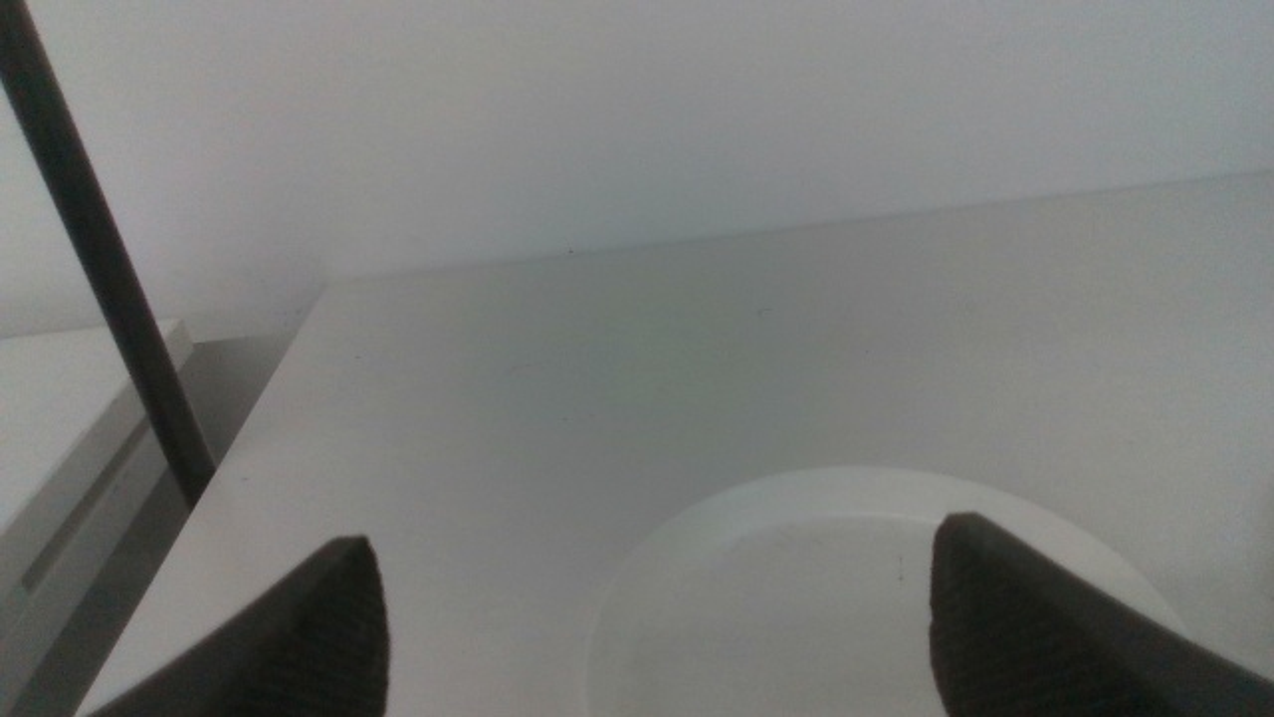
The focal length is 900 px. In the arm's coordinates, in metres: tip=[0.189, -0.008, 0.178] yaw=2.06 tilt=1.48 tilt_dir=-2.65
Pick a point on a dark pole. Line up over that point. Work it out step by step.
Dark pole: pixel (36, 100)
Spot straight below the gripper: below the image
Error right in the image: about -0.240 m
Error up in the image: about 0.279 m
Image right, in the arm's axes = (cos(yaw), sin(yaw)) = (cos(2.06), sin(2.06)) = (-0.470, 0.883)
Image up, in the arm's axes = (-sin(yaw), cos(yaw)) = (-0.883, -0.470)
Move = error right * image right + error up * image up = -0.240 * (-0.470, 0.883) + 0.279 * (-0.883, -0.470) = (-0.134, -0.343) m
Target = tip + move = (0.189, -0.008) + (-0.134, -0.343) = (0.055, -0.351) m
Length of the move = sqrt((-0.134)^2 + (-0.343)^2) = 0.368 m
Lined up already (within 0.02 m)? 0.368 >= 0.02, so no
